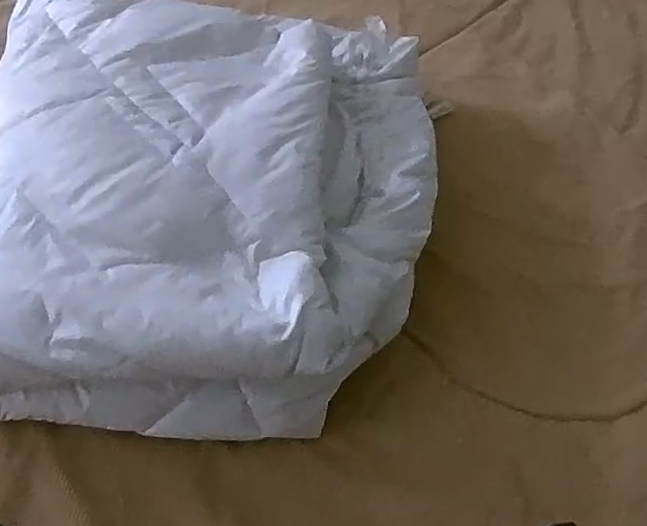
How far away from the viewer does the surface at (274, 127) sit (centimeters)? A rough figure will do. 36 cm
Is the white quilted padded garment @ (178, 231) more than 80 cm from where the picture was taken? no
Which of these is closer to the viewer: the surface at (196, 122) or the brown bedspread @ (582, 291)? the surface at (196, 122)
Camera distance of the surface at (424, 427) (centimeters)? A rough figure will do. 39 cm
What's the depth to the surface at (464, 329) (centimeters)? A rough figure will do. 43 cm
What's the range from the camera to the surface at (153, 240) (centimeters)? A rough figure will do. 33 cm
